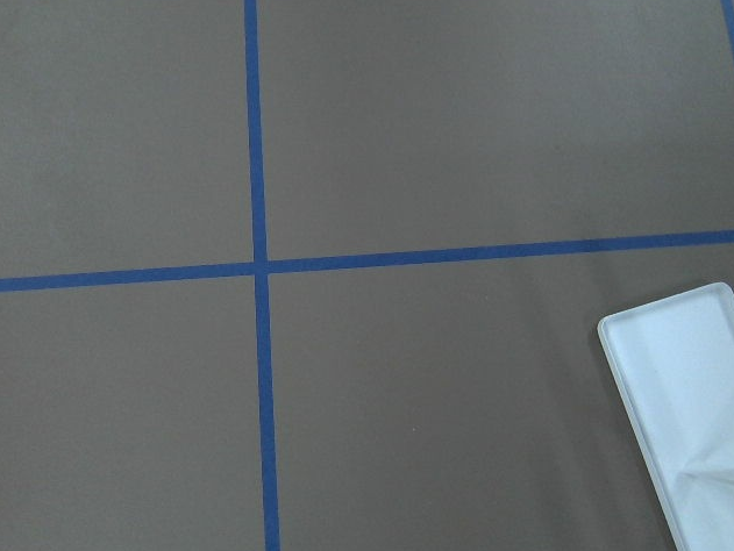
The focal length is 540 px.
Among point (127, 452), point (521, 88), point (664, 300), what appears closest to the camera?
point (127, 452)

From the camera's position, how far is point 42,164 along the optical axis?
41.0 centimetres

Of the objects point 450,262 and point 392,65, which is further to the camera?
point 392,65

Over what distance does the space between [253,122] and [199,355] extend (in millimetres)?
182

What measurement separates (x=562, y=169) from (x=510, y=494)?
0.246 metres

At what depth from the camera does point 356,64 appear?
1.417ft

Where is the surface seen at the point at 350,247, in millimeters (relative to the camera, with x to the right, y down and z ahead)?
(-12, -21, 405)

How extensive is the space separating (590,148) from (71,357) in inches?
16.49

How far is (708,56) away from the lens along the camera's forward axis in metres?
0.442

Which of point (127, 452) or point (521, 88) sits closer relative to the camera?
point (127, 452)

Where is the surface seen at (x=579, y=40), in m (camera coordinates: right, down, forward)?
(0.173, -0.192, 0.441)

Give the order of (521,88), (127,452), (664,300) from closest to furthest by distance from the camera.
1. (127,452)
2. (664,300)
3. (521,88)

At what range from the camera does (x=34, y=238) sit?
399 millimetres

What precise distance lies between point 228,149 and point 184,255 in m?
0.088

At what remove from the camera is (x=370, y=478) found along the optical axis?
1.235ft

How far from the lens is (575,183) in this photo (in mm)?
419

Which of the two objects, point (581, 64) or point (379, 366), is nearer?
point (379, 366)

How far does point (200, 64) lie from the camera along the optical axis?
1.404 ft

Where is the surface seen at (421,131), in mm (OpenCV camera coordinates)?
(43, -112, 423)

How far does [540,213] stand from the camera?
0.414 m

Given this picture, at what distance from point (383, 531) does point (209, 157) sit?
0.300 m

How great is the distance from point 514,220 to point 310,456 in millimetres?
230

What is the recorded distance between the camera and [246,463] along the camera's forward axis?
1.233 ft
